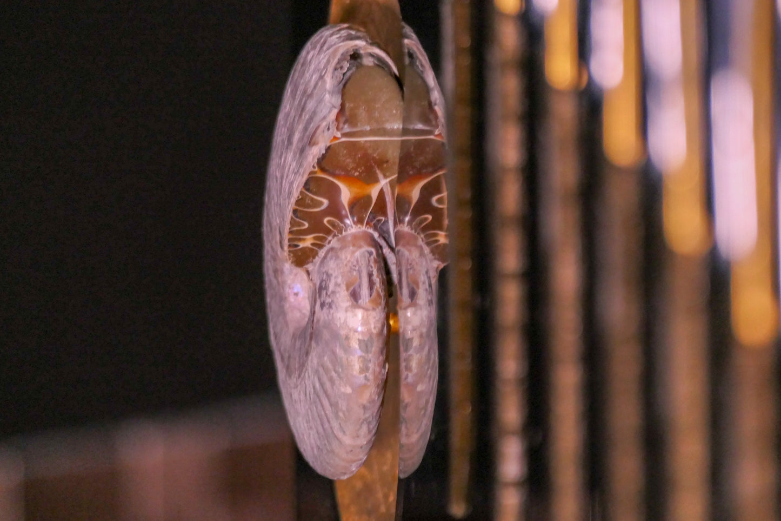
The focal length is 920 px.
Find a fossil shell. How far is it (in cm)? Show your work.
Location: (354, 241)
Edge pixels: (347, 475), (360, 31)
Size in pixels = √((360 - 347)² + (475 - 31)²) = 444 px
Physical size ≈ 10.5 cm
Distance from the camera = focal length × physical size / size in pixels = 920 × 10.5 / 444 = 21.8 cm
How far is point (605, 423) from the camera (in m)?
0.15
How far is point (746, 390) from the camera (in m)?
0.14
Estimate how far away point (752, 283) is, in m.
0.14
